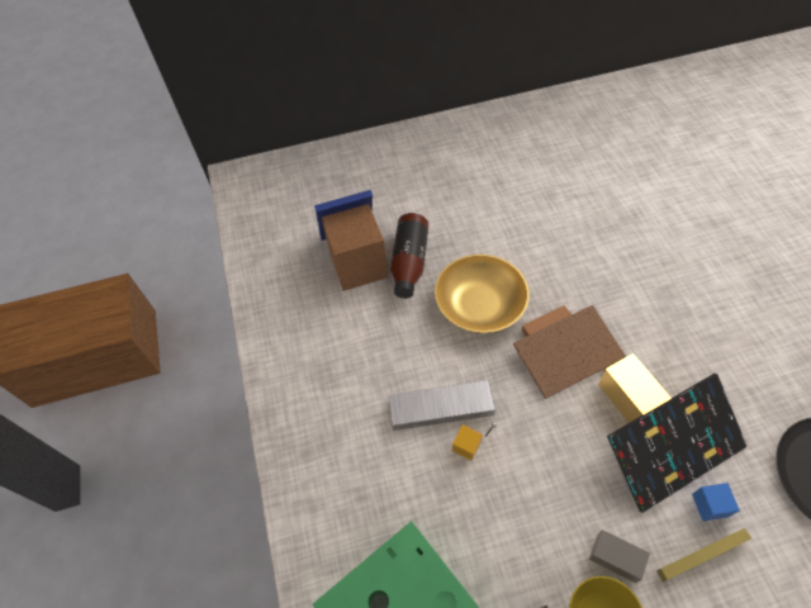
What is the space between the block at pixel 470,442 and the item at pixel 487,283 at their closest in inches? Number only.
5
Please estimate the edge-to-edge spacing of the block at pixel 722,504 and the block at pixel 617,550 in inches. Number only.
4
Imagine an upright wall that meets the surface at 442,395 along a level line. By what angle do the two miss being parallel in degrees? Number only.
90
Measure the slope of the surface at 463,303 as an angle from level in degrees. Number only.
1
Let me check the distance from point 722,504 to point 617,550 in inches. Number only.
5
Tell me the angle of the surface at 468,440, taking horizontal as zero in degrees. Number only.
0
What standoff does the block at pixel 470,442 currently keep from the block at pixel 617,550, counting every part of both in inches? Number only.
7
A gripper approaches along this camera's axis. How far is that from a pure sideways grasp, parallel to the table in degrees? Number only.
57
